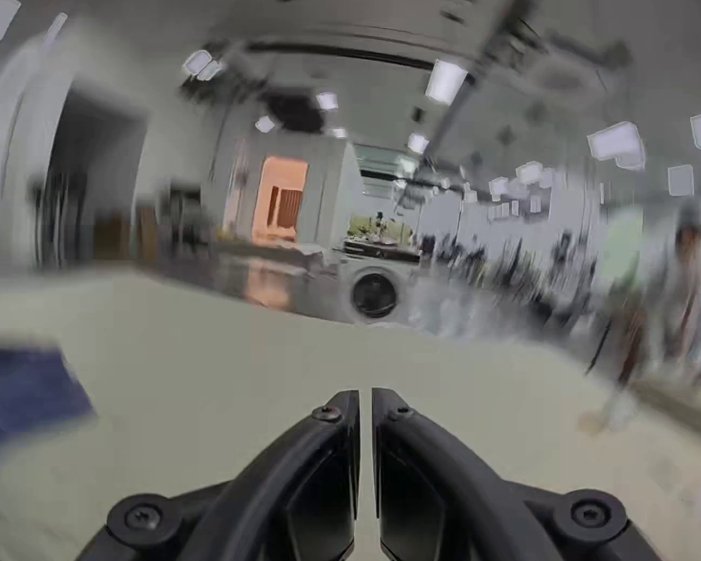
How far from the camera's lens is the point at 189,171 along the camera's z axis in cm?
593.4

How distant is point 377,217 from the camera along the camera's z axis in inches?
286.83

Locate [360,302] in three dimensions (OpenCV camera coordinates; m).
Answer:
(0.072, 0.167, 2.307)

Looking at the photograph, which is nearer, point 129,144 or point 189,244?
point 129,144

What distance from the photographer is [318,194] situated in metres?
7.069

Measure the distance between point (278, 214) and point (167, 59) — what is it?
4.657 meters

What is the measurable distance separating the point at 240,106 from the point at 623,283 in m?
8.580

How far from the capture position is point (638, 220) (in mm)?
3446

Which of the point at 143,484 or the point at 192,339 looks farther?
the point at 192,339

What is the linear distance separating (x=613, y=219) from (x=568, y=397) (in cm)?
567.4

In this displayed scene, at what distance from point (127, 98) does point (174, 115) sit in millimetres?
1350

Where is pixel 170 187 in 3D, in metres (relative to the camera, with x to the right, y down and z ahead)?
(-3.755, -1.852, 5.472)

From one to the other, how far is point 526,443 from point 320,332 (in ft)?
2.506

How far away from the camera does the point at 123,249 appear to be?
4508 millimetres

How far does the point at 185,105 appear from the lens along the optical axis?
203.15 inches

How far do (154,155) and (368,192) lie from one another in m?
4.867

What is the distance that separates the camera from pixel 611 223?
167.44 inches

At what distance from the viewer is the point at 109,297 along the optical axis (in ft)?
3.181

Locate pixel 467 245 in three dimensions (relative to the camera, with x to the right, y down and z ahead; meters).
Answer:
(2.982, -0.872, 7.370)

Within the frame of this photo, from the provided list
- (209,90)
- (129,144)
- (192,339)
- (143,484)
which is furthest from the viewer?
(209,90)

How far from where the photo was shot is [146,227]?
4.899 m

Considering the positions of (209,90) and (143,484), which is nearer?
(143,484)

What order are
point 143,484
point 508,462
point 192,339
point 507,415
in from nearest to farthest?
1. point 143,484
2. point 508,462
3. point 507,415
4. point 192,339
